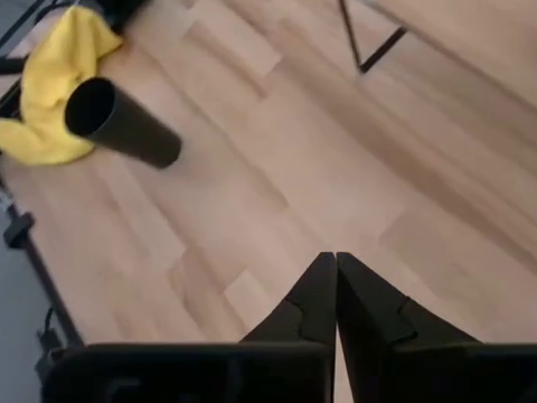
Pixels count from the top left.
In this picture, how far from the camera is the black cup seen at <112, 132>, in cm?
The depth is 40.3 centimeters.

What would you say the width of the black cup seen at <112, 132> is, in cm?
Looks like 6.0 centimeters.

